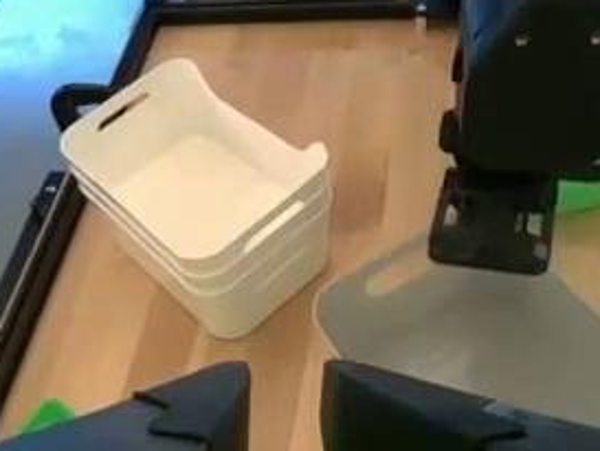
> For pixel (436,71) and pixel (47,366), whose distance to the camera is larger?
I think pixel (436,71).
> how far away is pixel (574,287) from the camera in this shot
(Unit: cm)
60.4 centimetres, roughly.
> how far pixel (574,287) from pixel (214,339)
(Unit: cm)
Somewhere around 29.9 centimetres.
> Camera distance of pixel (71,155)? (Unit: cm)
Estimated at 57.6 centimetres.
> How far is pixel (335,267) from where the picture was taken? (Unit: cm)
63.4 centimetres or so.
